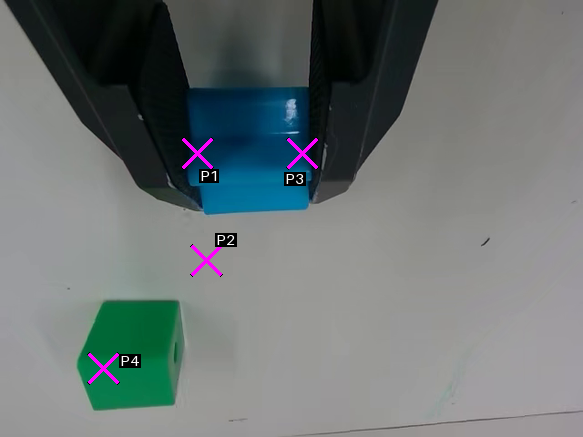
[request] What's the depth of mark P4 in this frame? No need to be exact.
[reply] Approx. 0.12m
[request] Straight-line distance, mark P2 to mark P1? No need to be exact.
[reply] Approx. 0.06m
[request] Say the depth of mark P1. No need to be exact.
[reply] Approx. 0.08m
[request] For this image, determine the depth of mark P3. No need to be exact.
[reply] Approx. 0.08m
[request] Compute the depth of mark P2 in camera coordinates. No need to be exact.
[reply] Approx. 0.13m
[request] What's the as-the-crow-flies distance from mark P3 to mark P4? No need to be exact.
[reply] Approx. 0.10m
